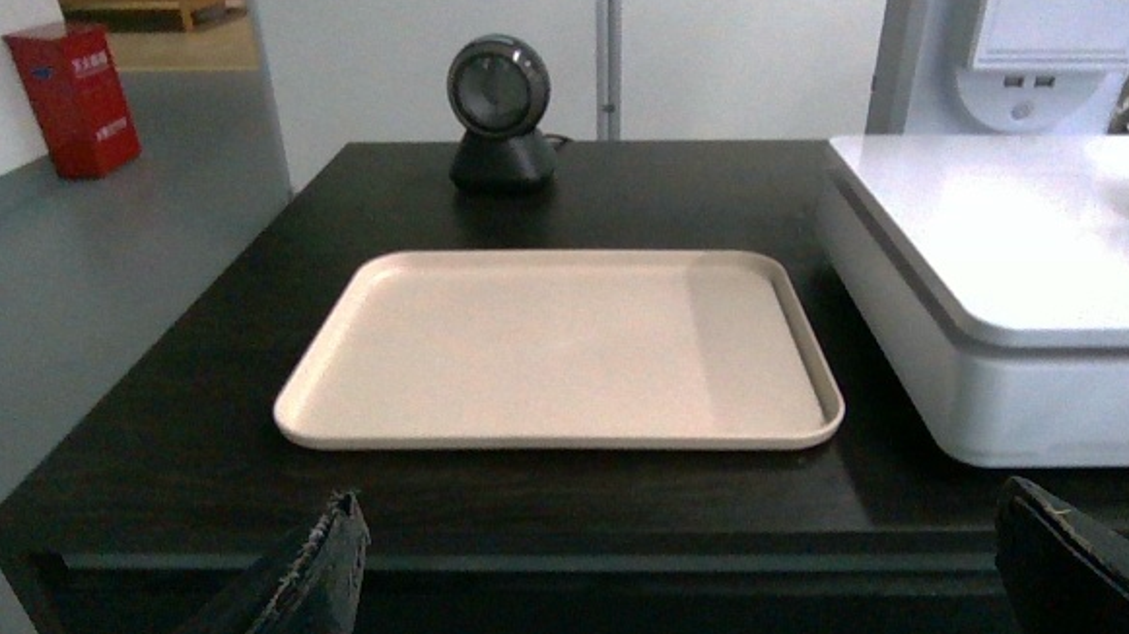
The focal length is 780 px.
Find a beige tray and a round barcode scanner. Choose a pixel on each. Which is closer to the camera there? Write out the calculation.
Beige tray: pixel (465, 349), depth ≈ 48.3 cm
Round barcode scanner: pixel (496, 78), depth ≈ 68.4 cm
Comparison: 48.3 < 68.4
Closer: beige tray
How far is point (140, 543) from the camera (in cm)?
36.1
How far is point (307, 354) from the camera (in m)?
0.455
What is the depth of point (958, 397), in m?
0.353
